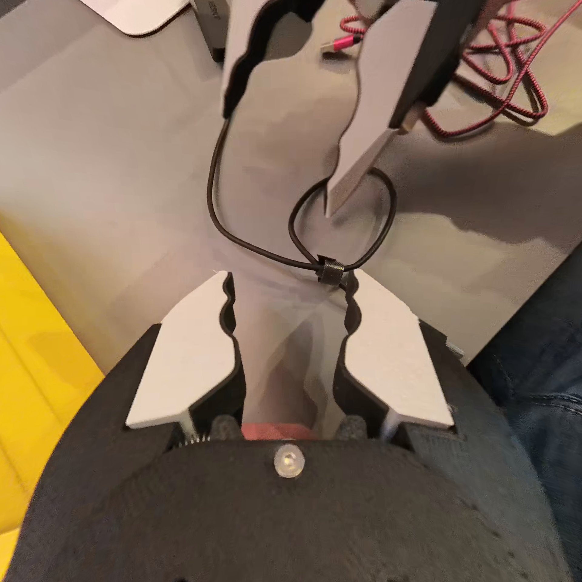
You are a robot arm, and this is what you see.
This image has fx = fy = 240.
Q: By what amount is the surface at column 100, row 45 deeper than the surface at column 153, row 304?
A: Behind the surface at column 153, row 304, at a greater camera distance, sits the surface at column 100, row 45, by 69 millimeters.
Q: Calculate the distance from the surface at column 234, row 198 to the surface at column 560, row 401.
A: As the crow flies, the surface at column 234, row 198 to the surface at column 560, row 401 is 290 millimeters.
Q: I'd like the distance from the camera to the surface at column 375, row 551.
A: Looking through the camera, the surface at column 375, row 551 is about 38 millimeters away.
